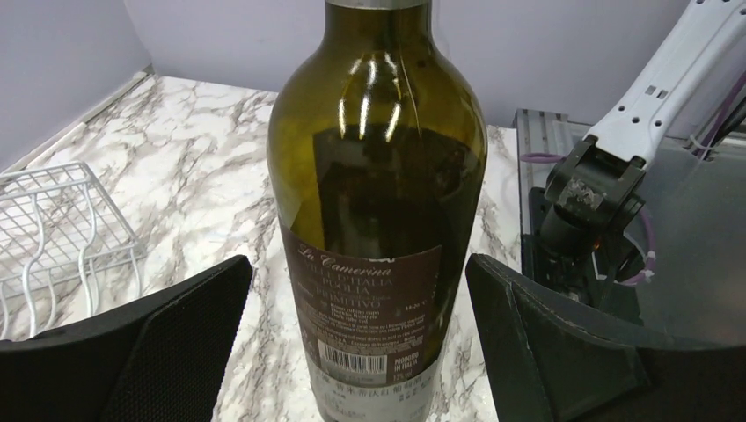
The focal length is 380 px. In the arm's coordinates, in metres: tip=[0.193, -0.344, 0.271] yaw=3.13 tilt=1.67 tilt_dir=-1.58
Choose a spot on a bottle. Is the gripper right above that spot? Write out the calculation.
Bottle: at (376, 144)
Where the gripper would land: (357, 263)
Gap right in the picture ≈ 0.005 m
Gap up in the picture ≈ -0.011 m (as if seen from straight overhead; perspective puts the point's pixel above the landing spot)
Picture right, in the arm's axes = (cos(yaw), sin(yaw)) = (cos(3.13), sin(3.13)) = (-1.000, 0.012)
Picture up, in the arm's axes = (-sin(yaw), cos(yaw)) = (-0.012, -1.000)
Move = gap right × picture right + gap up × picture up = 0.005 × (-1.000, 0.012) + (-0.011) × (-0.012, -1.000) = (-0.005, 0.011) m
Goal = tip + move = (0.193, -0.344) + (-0.005, 0.011) = (0.188, -0.333) m
Distance to move = √((-0.005)² + 0.011²) = 0.012 m
Lined up (within 0.02 m)? 0.012 < 0.02, so yes
